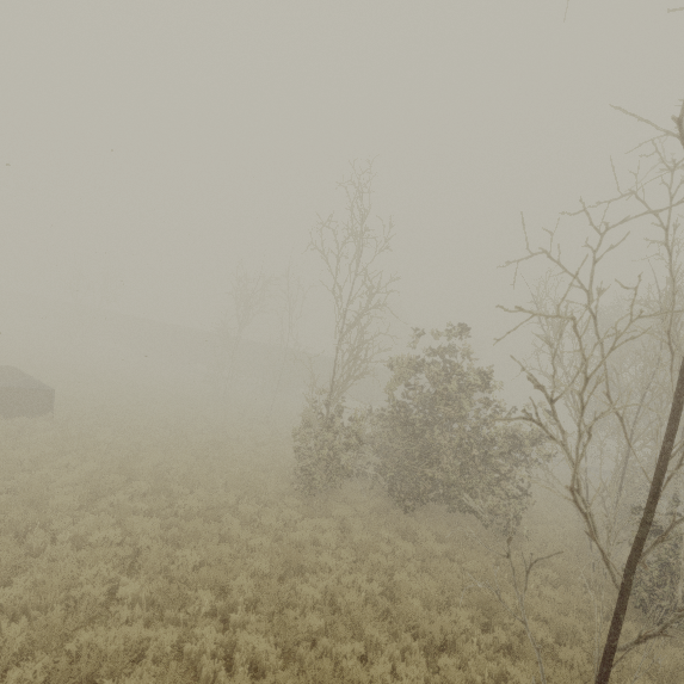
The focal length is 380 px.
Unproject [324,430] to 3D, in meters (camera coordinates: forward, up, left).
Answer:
(12.75, -3.02, 0.58)

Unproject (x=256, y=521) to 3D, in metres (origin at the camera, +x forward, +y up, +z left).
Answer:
(11.32, -5.41, 2.55)

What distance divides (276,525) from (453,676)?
19.4 feet

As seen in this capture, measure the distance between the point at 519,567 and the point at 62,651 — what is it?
411 inches

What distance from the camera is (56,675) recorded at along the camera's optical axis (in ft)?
16.8

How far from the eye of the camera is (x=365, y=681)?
17.4ft

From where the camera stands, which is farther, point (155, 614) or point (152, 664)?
point (155, 614)

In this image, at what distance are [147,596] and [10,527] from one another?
3.70 metres

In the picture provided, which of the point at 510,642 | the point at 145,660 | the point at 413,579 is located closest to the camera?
the point at 145,660

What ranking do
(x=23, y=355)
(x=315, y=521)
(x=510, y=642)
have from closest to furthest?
(x=510, y=642) < (x=315, y=521) < (x=23, y=355)

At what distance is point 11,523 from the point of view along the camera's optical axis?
8.22 m

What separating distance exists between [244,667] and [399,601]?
11.0 feet

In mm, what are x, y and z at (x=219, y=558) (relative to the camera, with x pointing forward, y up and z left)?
(8333, -4798, 2695)

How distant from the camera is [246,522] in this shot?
35.4ft

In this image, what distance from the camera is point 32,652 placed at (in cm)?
534

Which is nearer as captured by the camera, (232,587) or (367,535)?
(232,587)

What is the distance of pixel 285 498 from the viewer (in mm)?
12068

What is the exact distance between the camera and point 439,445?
12.9m

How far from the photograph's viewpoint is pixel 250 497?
12288mm

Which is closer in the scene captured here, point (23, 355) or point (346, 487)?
point (346, 487)

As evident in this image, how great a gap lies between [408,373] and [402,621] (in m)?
7.27
